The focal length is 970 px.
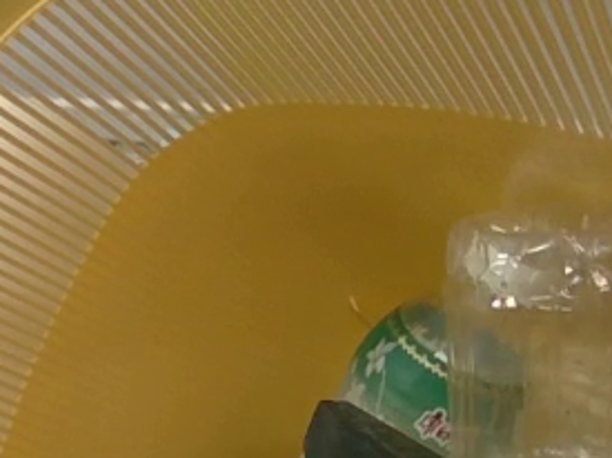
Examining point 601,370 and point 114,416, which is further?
point 114,416

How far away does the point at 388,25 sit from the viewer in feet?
0.927

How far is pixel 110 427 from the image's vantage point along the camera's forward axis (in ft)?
1.277

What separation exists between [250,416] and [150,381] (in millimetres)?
69

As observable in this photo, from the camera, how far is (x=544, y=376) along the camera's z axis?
1.170 feet

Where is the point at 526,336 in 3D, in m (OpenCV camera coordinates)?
(0.073, 0.038, 0.360)

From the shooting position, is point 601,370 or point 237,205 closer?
point 601,370

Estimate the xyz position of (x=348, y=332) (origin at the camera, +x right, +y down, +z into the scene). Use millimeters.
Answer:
(18, 50, 477)

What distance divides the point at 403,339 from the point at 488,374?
0.032 m

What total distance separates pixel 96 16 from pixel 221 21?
41 mm

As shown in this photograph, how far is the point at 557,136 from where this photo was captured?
0.304 metres

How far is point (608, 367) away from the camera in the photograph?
12.72 inches

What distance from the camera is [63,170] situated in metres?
0.352

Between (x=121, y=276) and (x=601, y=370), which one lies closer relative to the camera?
(x=601, y=370)

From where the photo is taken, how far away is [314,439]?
0.150 m

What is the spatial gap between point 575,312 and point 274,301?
0.141 m

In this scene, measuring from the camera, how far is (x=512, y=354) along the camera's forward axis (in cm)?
36.7
